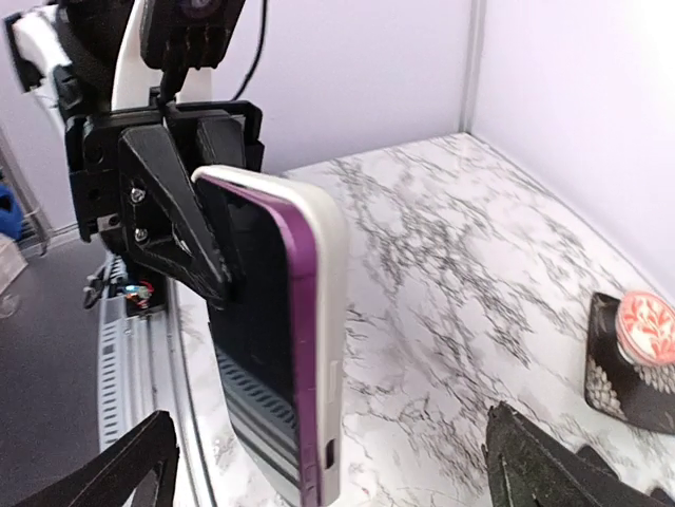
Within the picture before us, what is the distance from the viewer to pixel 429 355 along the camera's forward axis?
0.409 meters

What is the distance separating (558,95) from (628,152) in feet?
0.603

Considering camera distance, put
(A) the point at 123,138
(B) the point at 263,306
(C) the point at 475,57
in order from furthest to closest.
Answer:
1. (C) the point at 475,57
2. (A) the point at 123,138
3. (B) the point at 263,306

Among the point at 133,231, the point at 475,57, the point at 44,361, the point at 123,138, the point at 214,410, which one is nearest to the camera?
the point at 123,138

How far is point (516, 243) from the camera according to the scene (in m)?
0.538

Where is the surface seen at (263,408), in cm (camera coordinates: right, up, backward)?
(-2.3, -5.6, -12.0)

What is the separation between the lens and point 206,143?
141mm

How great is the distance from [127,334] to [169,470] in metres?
0.438

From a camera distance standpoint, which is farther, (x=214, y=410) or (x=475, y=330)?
(x=475, y=330)

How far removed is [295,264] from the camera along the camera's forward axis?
0.265ft

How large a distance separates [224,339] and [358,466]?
270mm

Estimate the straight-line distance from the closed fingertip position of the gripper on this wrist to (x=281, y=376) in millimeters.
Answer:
23

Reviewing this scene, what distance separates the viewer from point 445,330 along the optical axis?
43.4cm

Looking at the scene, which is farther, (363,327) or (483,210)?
(483,210)

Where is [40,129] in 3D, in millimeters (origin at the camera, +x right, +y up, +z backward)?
(-541, 227, -506)

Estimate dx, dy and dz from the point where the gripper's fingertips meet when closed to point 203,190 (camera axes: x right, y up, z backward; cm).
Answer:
(-4.3, 7.2, -2.2)

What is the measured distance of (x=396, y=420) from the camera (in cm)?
35.4

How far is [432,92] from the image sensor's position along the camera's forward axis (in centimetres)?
78.6

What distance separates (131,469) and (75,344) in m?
0.500

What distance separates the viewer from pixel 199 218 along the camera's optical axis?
0.116 m

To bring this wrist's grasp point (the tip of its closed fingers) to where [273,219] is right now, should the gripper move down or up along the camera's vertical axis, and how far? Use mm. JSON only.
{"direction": "up", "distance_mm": 59}

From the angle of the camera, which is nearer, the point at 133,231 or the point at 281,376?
the point at 281,376

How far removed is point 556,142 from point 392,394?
590mm

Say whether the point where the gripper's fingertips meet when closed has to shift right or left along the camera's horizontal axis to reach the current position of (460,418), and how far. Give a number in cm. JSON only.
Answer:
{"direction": "right", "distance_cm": 14.1}

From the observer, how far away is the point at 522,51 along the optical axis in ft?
2.000

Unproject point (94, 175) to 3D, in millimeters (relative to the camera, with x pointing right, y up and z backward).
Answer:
(-104, 33, -136)

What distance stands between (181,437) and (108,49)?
373mm
